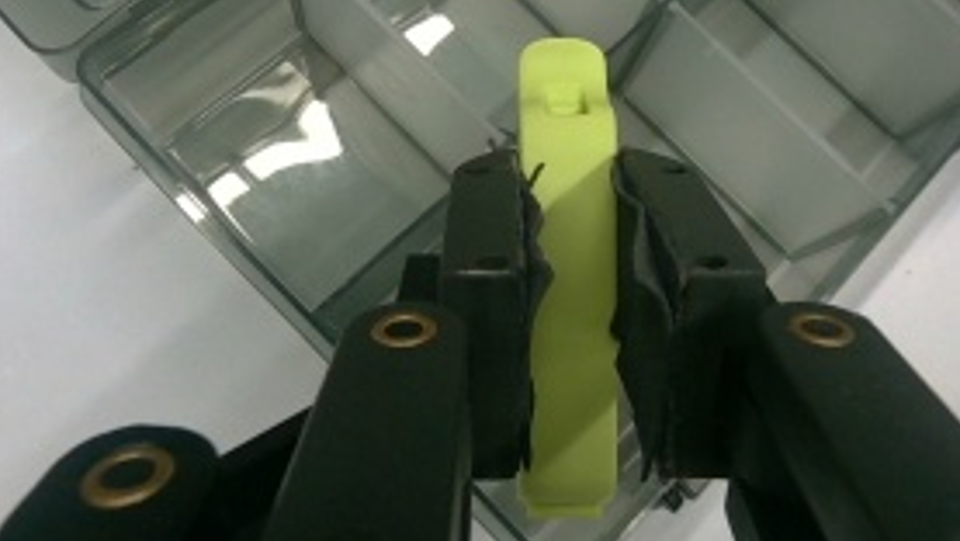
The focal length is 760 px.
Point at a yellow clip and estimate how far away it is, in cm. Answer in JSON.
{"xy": [570, 130], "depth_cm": 9.3}
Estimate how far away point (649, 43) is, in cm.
17.0
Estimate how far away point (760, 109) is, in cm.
15.9
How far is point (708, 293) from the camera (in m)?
0.071
